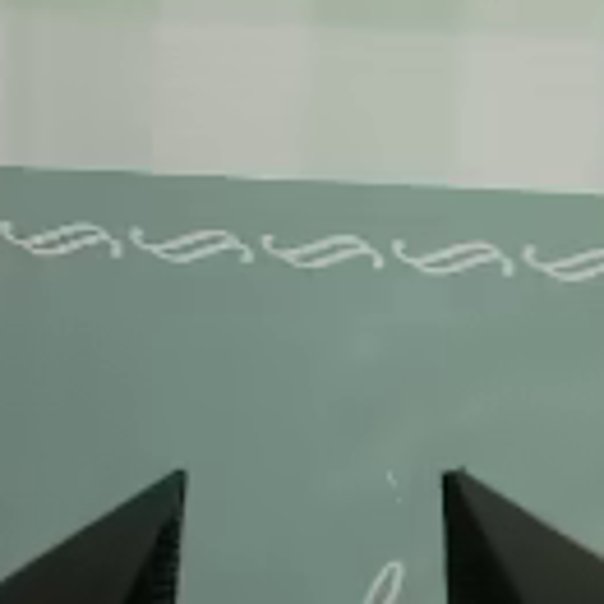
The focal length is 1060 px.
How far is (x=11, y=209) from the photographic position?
0.298 m

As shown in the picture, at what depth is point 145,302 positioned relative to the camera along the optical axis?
0.303 meters

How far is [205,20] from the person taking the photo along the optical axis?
0.943ft

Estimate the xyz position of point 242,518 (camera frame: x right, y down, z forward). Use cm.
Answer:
(-1.8, 6.5, 31.6)

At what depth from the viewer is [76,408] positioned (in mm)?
309

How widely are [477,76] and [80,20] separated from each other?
109 millimetres

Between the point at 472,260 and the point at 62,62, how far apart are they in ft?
0.415

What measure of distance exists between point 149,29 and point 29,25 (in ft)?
0.107

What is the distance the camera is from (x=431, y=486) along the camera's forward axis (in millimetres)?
313

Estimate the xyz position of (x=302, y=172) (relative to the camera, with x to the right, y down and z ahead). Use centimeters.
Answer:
(0.0, -3.6, 29.4)

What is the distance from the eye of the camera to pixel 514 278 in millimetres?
301

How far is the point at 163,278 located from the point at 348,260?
0.053m

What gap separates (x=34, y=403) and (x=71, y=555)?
0.164 meters

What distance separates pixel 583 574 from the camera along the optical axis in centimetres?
14.8

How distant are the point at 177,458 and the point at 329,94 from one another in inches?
4.51

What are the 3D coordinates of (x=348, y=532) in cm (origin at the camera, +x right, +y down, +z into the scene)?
(1.4, 6.9, 31.6)

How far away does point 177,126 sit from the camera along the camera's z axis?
0.293 meters

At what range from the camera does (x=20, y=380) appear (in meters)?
0.308
